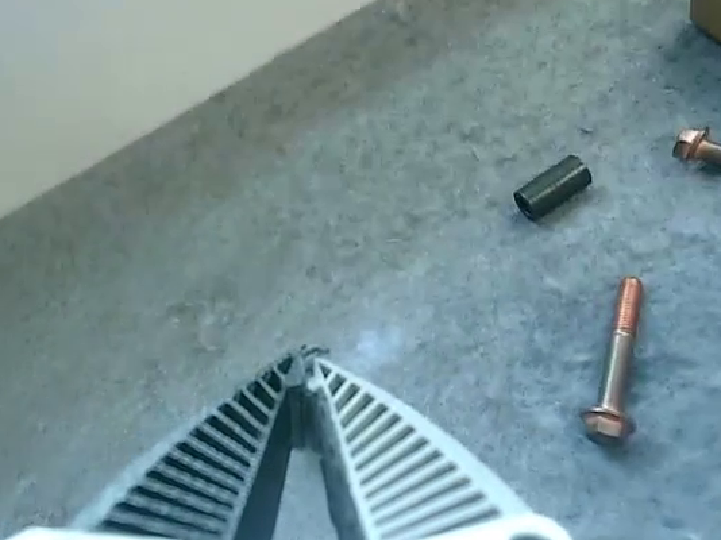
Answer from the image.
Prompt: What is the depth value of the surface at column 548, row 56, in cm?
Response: 36.8

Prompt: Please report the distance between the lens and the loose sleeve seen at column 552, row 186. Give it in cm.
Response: 30.1

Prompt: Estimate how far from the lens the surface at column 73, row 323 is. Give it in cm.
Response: 39.2

